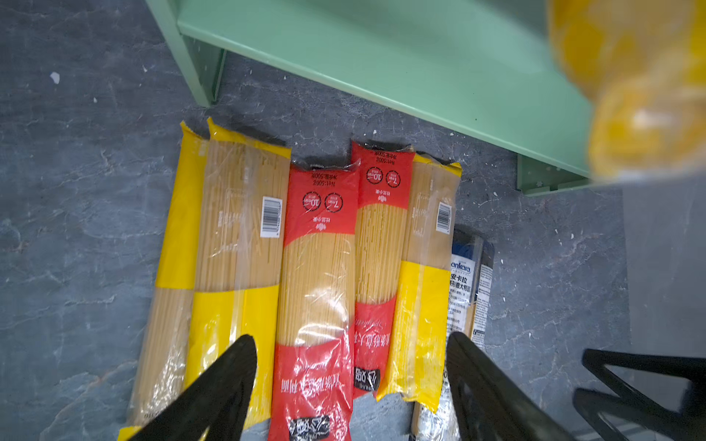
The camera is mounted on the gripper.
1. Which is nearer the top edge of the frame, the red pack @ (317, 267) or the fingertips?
The red pack @ (317, 267) is closer to the top edge than the fingertips.
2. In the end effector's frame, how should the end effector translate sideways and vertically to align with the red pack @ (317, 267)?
Go 0.037 metres to the left and 0.080 metres down.
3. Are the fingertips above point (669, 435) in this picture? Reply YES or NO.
YES.
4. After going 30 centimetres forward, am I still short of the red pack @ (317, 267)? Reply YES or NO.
NO
